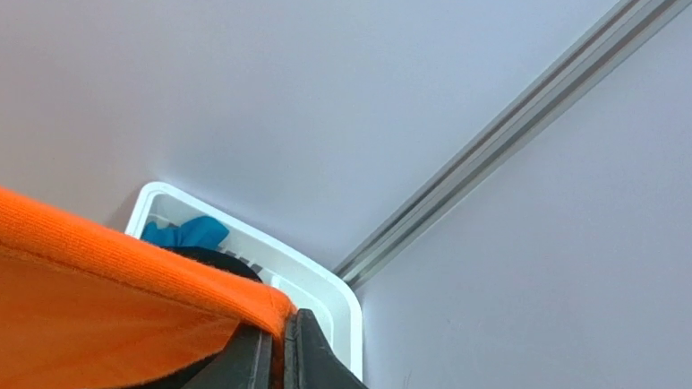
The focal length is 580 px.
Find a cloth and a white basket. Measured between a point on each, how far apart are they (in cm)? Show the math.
Cloth: at (201, 232), depth: about 67.6 cm
White basket: at (166, 207), depth: about 68.6 cm
Gap in the image plane: about 5.3 cm
Depth gap = 68.6 - 67.6 = 1.0 cm
Straight-line distance = sqrt(gap in the image plane^2 + depth gap^2) = sqrt(5.3^2 + 1.0^2) = 5.4 cm
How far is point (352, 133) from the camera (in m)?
0.62
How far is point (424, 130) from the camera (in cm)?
61.6
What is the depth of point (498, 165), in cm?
60.8
